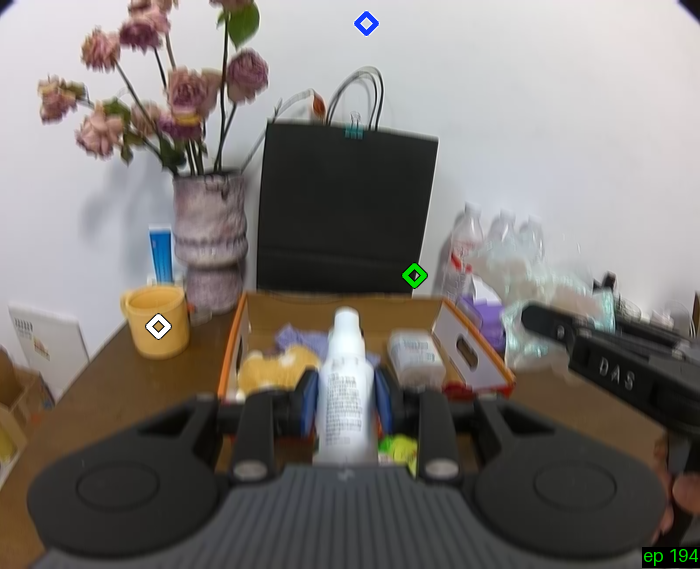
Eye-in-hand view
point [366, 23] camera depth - 43.5 centimeters.
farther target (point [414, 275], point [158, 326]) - Point [414, 275].
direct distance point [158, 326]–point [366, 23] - 61.0 centimeters.
